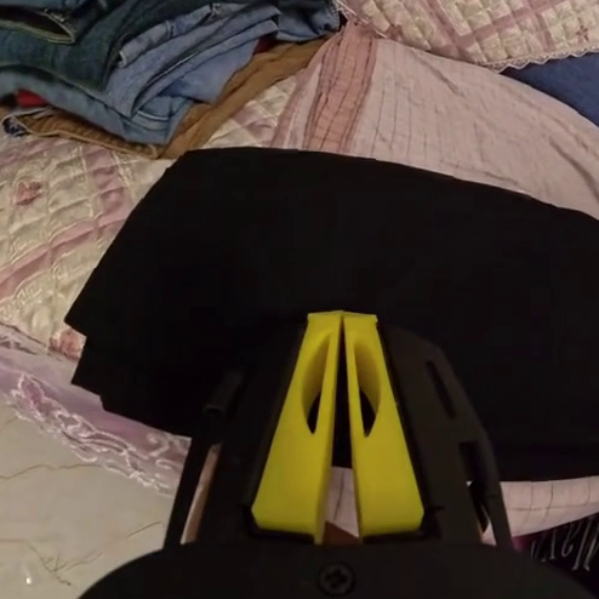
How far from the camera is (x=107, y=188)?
70.0 cm

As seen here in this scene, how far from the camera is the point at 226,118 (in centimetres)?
89.3

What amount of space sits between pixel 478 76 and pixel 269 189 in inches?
51.31

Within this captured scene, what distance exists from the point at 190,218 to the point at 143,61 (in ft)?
1.468

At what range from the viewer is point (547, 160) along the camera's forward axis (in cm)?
94.1

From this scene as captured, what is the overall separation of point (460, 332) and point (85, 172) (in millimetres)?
898

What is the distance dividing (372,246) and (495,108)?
1055mm

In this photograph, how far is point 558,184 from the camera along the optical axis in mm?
866

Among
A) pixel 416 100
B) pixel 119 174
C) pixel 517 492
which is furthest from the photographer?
pixel 416 100

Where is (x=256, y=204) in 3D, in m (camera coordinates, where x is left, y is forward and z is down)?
(0.082, 0.623, -0.176)

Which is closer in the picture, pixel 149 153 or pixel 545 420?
pixel 545 420

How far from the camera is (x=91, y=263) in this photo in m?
0.591

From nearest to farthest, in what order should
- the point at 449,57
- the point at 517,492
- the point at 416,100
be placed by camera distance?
the point at 517,492, the point at 416,100, the point at 449,57

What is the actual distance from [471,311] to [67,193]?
0.897 meters

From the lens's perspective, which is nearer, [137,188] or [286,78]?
[137,188]

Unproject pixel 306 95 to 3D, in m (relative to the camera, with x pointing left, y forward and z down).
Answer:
(-0.005, 0.950, -0.626)

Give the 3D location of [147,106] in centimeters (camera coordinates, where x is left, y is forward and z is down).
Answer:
(37.6, 71.8, -46.3)

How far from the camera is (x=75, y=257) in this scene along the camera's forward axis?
59.8 centimetres

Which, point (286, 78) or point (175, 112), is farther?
point (286, 78)

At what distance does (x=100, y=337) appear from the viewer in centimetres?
47.3

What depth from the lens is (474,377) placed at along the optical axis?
48.2cm

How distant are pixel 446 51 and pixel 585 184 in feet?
3.059

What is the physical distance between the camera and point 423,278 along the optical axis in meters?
0.566
